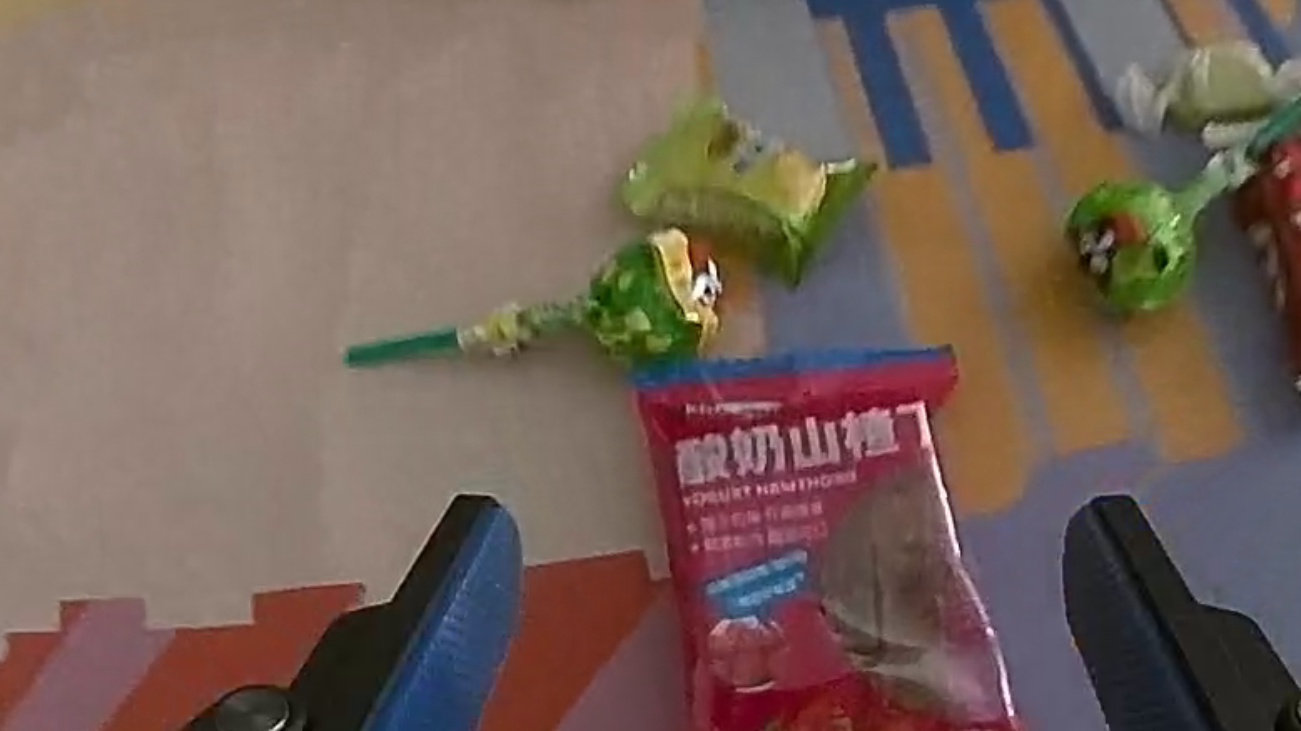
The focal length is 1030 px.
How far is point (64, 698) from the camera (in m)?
0.156
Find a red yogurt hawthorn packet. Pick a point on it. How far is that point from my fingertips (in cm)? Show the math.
Where the fingertips would meet: at (789, 518), depth ≈ 13.1 cm
Red yogurt hawthorn packet: at (845, 663), depth ≈ 15.0 cm
Ahead = object depth - fingertip depth = 15.0 - 13.1 = 1.9 cm
Right of the fingertips ≈ 0.9 cm
Down from the fingertips ≈ 2.9 cm
Total distance = sqrt(ahead^2 + right^2 + down^2) = sqrt(1.9^2 + 0.9^2 + 2.9^2) = 3.6 cm
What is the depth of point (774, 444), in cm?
16.7
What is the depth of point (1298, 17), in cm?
23.9
